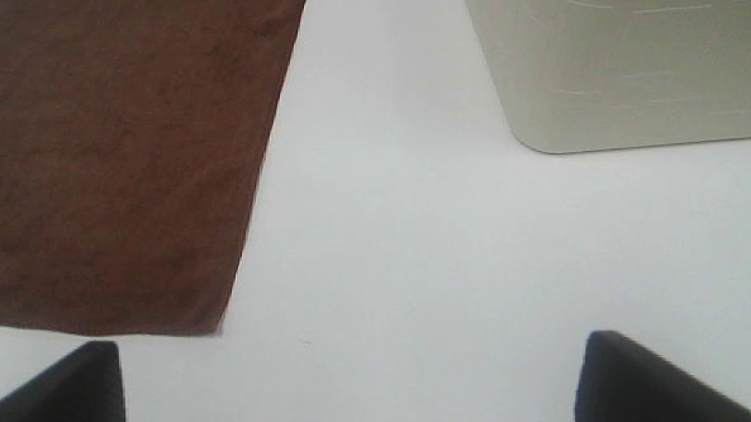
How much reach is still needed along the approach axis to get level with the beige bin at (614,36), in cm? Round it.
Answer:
The beige bin at (614,36): 29 centimeters.
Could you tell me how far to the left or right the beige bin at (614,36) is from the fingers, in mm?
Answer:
Best guess: 165 millimeters right.
